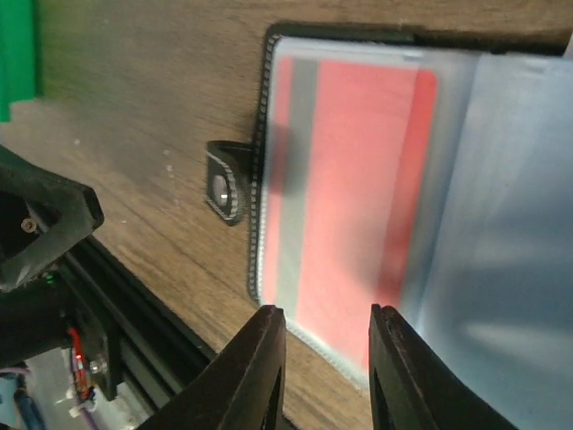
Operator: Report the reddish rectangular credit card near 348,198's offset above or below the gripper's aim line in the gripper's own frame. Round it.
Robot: 2 centimetres up
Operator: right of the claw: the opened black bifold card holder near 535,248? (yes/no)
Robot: Yes
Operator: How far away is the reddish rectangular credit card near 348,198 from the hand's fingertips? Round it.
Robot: About 4 centimetres
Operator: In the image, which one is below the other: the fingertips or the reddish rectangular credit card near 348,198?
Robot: The fingertips
